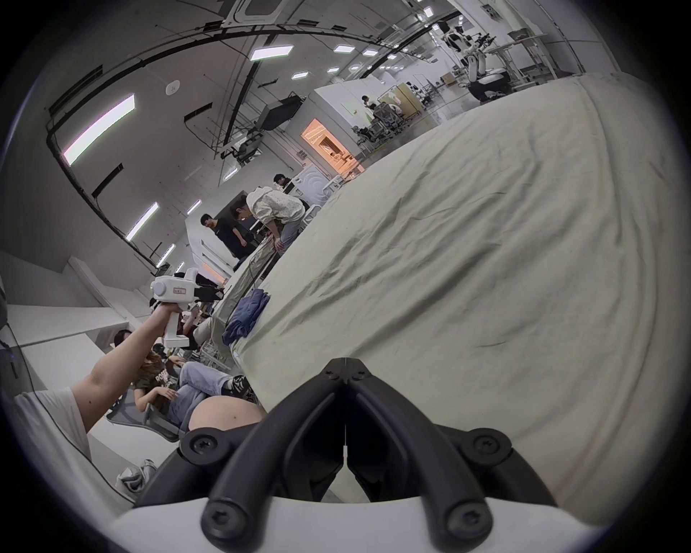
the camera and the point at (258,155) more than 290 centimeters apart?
Yes

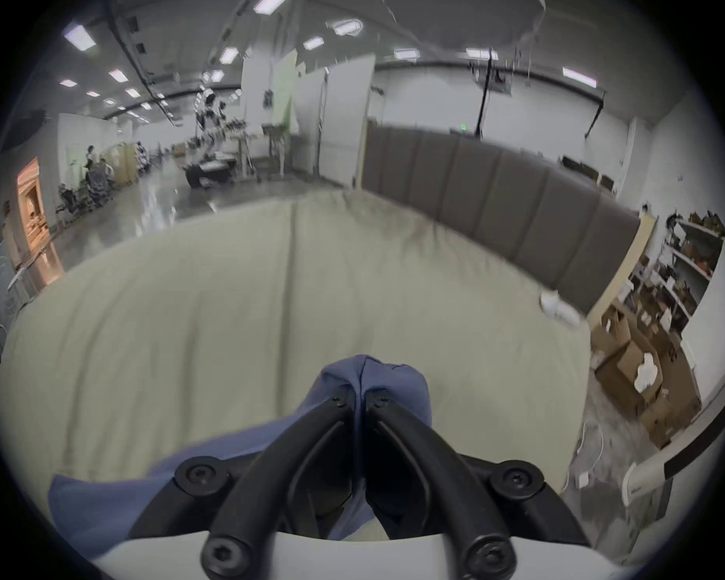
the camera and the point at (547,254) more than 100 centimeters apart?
No

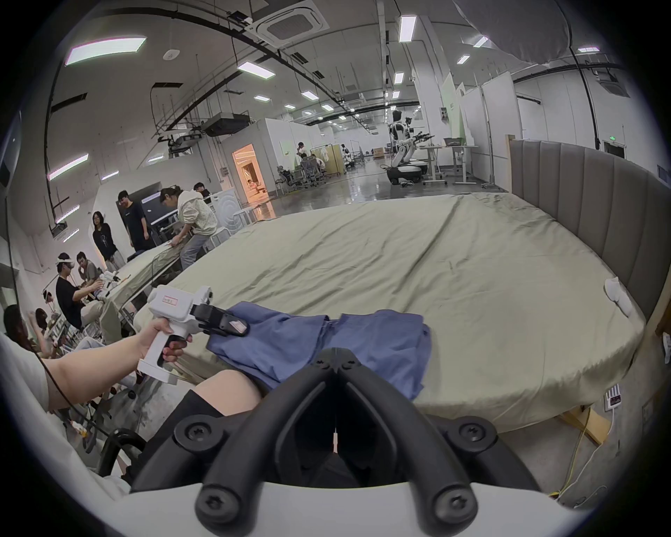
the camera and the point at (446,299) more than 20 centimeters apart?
Yes

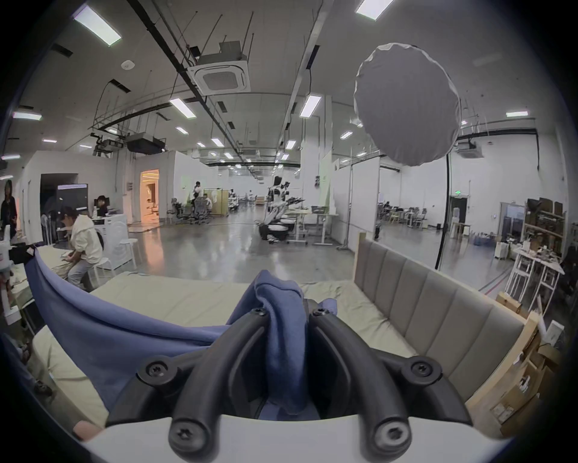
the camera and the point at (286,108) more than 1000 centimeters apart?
No

